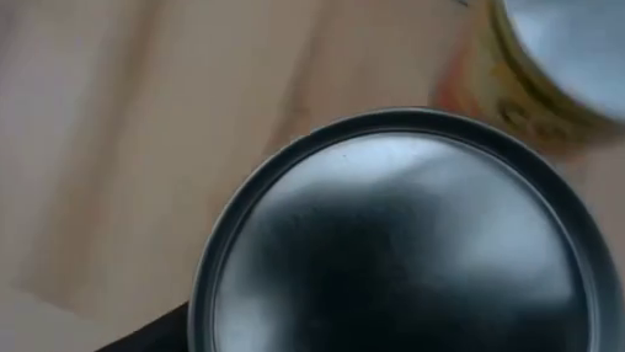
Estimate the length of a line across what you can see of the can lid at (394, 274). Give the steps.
Real span ≈ 6.7 cm
Opposite edges: (198, 274), (615, 274)
Apparent span = 615 - 198 = 417 px
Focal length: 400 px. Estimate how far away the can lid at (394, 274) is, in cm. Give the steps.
Depth = focal length * real span / apparent span = 400 * 6.7 / 417 = 6.4 cm
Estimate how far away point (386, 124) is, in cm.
7.0
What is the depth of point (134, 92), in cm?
18.9
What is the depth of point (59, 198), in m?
0.191
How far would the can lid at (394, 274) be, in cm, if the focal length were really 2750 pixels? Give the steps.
Depth = focal length * real span / apparent span = 2750 * 6.7 / 417 = 44.2 cm
